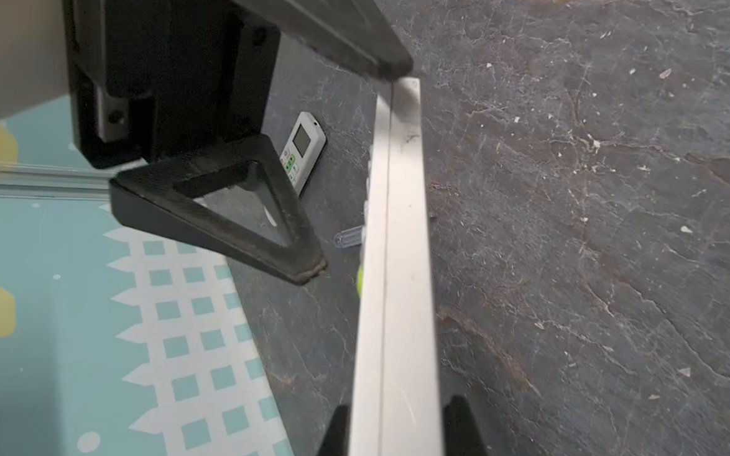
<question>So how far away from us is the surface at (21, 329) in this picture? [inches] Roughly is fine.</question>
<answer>22 inches</answer>
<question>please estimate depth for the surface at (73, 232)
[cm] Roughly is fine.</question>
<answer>69 centimeters</answer>
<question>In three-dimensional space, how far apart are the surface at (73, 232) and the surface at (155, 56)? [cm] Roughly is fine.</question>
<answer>66 centimeters</answer>
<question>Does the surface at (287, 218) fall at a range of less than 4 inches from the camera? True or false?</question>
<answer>False</answer>
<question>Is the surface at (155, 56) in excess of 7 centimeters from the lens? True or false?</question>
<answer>True</answer>
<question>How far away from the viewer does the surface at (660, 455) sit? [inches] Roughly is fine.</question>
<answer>10 inches</answer>
